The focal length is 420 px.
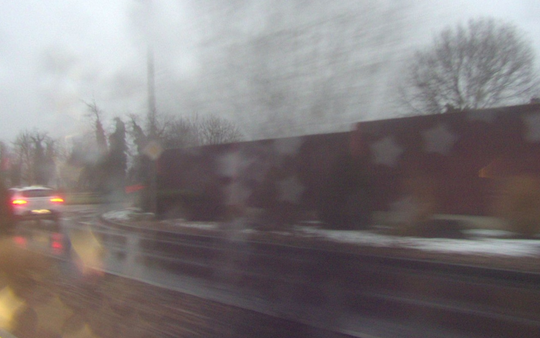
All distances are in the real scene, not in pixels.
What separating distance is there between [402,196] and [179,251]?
14.1 meters

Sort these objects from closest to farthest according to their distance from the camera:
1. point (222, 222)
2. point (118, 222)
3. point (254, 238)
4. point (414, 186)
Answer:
1. point (414, 186)
2. point (254, 238)
3. point (222, 222)
4. point (118, 222)

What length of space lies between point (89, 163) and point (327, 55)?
77.0 metres

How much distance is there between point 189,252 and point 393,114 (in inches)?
550

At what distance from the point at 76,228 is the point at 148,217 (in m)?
2.71

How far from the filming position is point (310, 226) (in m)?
12.5

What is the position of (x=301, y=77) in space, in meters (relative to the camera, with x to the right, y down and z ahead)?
(0.19, -0.54, 2.57)

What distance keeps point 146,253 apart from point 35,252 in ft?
17.3

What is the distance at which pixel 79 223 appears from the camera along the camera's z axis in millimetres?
17403

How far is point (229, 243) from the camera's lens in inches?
418

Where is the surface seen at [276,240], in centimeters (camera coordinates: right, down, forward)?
(16, 165, 990)

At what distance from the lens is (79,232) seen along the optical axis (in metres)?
15.9

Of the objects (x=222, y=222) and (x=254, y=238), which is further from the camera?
(x=222, y=222)

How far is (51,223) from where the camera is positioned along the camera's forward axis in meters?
15.6

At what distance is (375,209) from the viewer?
7.29 ft

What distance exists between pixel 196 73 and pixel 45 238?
50.6ft

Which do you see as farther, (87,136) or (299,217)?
(87,136)

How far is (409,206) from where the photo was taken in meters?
2.21

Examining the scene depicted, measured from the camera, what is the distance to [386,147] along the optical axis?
98.4 inches

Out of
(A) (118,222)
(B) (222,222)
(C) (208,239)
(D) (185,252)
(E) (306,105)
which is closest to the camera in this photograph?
(E) (306,105)

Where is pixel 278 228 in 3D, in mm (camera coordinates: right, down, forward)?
(227, 1575, 11443)

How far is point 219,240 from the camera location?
35.9ft

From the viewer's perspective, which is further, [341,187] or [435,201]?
[435,201]
